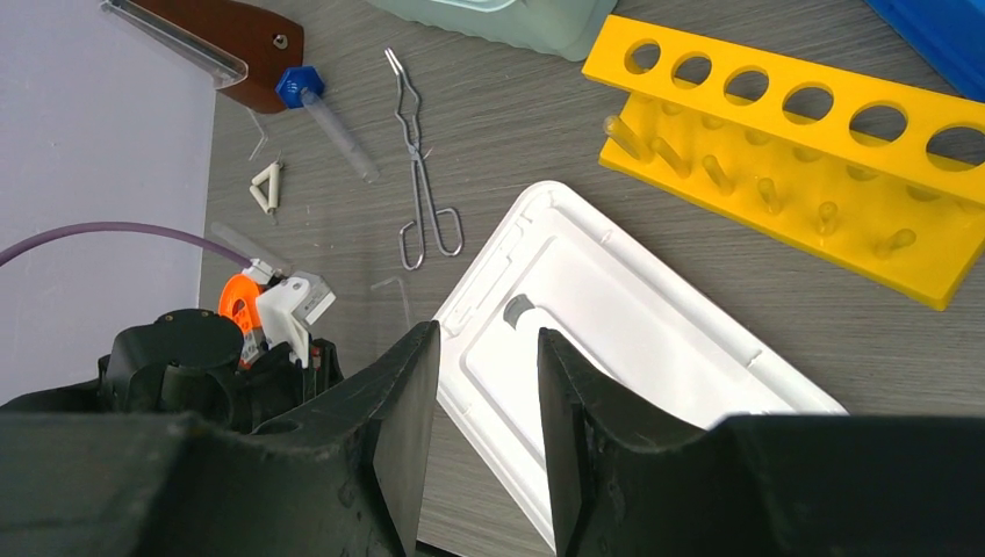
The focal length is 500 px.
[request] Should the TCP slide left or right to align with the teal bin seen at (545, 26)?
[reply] That's right.
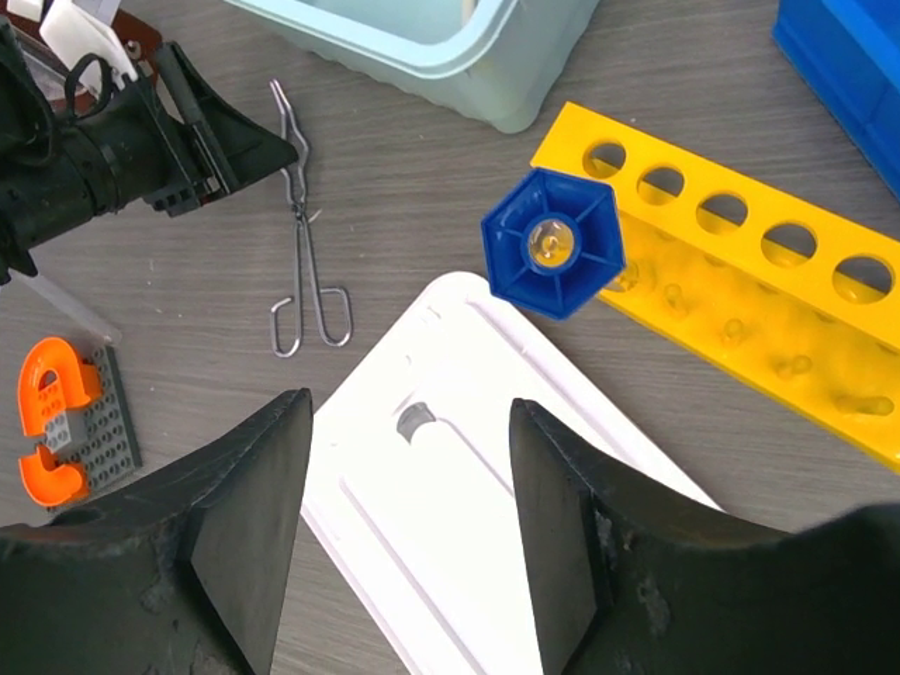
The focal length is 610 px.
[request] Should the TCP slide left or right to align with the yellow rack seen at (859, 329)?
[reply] That's right.
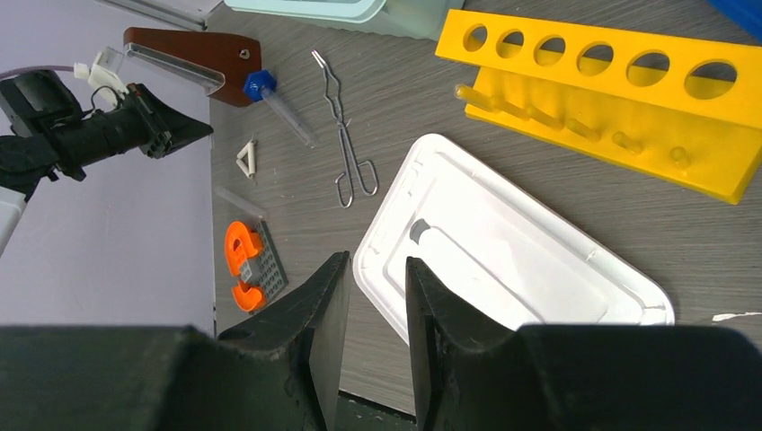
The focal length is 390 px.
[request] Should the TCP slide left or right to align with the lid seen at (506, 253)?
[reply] That's right.
